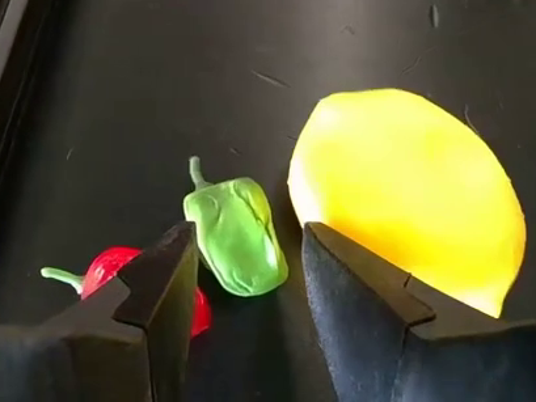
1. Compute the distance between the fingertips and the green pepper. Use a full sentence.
From the fingertips, the distance to the green pepper comes to 0.7 inches.
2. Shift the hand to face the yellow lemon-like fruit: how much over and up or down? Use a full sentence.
Aligning the claw with the yellow lemon-like fruit in the tool frame takes 1.4 inches to the right and 0.7 inches up.
